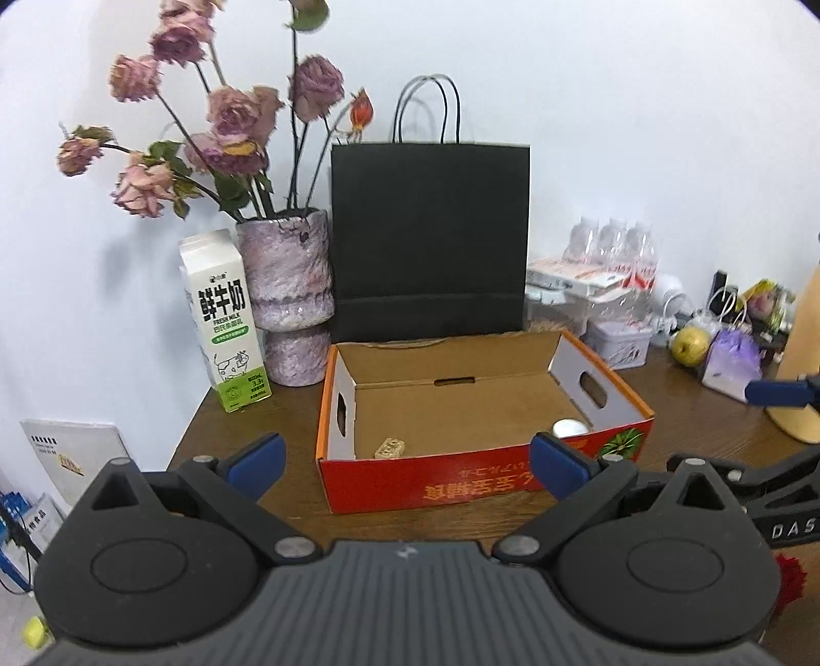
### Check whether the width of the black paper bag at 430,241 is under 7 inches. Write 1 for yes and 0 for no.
0

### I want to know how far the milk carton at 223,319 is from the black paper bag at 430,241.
approximately 10.9 inches

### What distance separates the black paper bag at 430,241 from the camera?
approximately 18.6 inches

